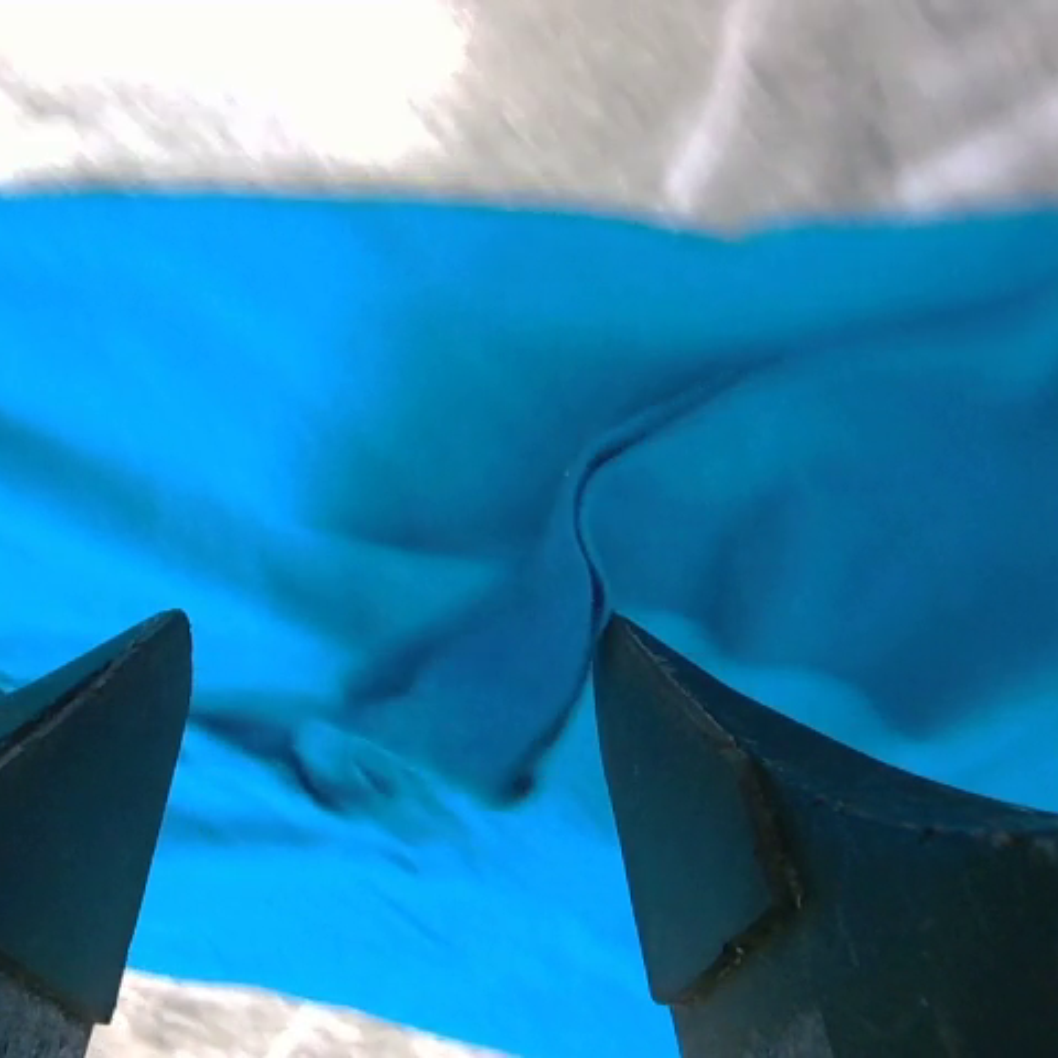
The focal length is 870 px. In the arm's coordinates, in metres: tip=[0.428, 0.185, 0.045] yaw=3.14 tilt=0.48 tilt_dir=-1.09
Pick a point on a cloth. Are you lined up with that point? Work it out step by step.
Cloth: pixel (397, 439)
Where the gripper would land: (421, 567)
Error right in the image ≈ -0.004 m
Error up in the image ≈ 0.027 m
Image right, in the arm's axes = (cos(yaw), sin(yaw)) = (cos(3.14), sin(3.14)) = (-1.000, 0.002)
Image up, in the arm's axes = (-sin(yaw), cos(yaw)) = (-0.002, -1.000)
Move = error right × image right + error up × image up = -0.004 × (-1.000, 0.002) + 0.027 × (-0.002, -1.000) = (0.004, -0.027) m
New position = tip + move = (0.428, 0.185) + (0.004, -0.027) = (0.432, 0.158) m
Length of the move = √(0.004² + (-0.027)²) = 0.027 m
Lined up (within 0.02 m)? 0.027 ≥ 0.02, so no
